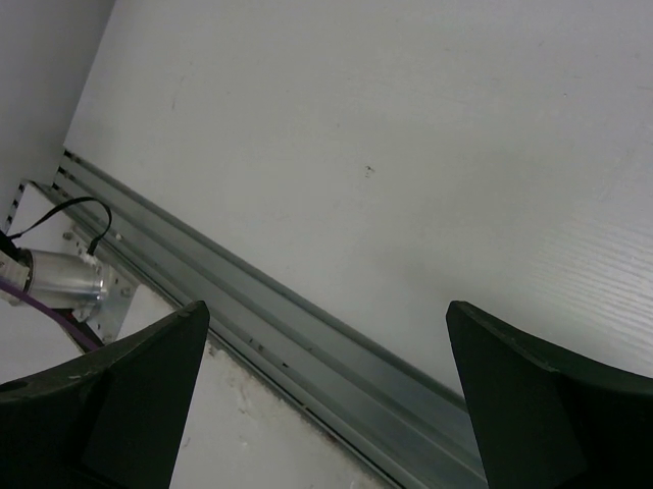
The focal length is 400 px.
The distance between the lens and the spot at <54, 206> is 24in.
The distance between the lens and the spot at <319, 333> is 13in.
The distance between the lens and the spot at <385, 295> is 11in.
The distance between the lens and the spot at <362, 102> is 13in.
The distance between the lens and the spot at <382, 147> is 12in.
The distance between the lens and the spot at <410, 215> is 11in.
